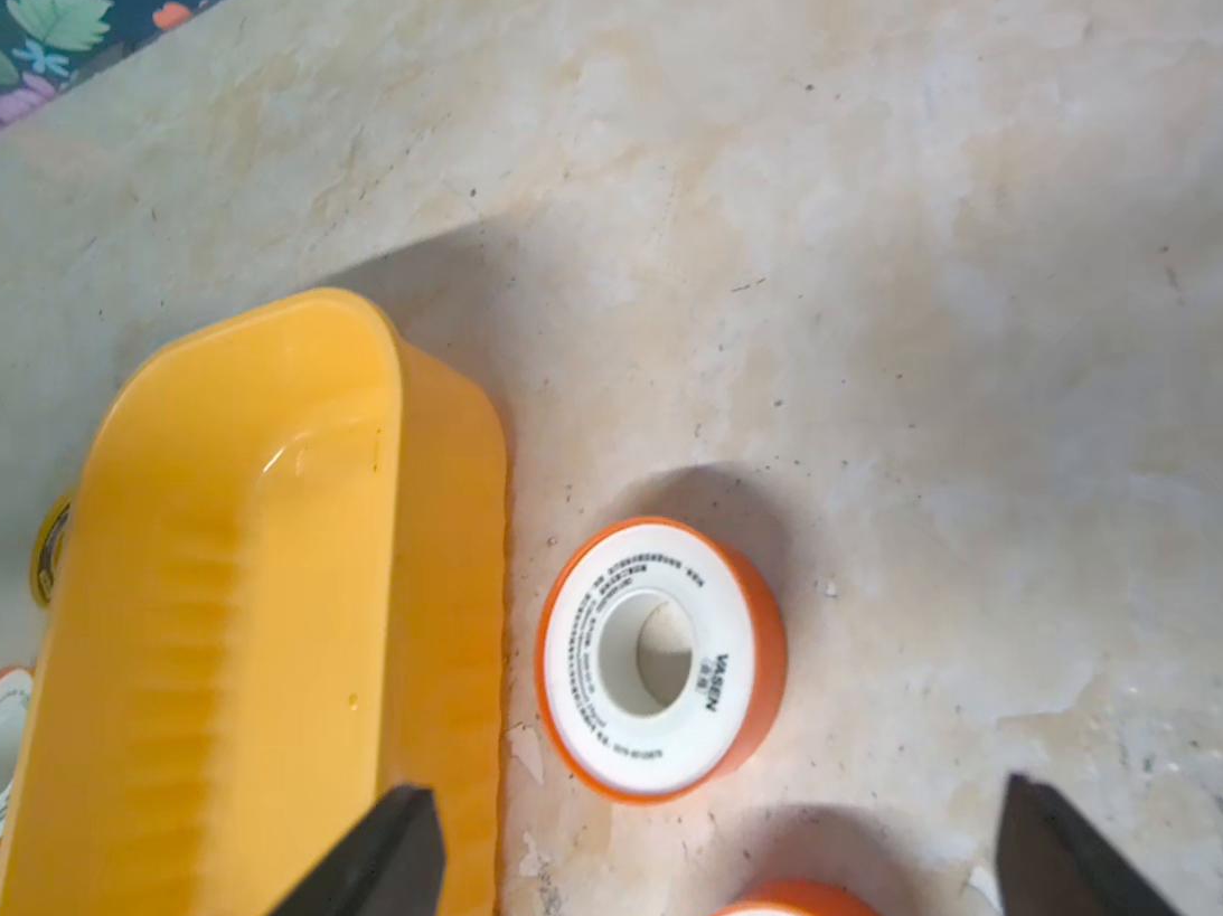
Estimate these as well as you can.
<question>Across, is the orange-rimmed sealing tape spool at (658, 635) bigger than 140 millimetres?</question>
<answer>No.</answer>
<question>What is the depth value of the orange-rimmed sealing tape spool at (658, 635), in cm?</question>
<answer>24 centimetres.</answer>
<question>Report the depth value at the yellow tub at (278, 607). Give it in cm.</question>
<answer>31 centimetres.</answer>
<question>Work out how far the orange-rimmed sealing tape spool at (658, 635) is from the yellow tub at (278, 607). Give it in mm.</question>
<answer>173 millimetres.</answer>
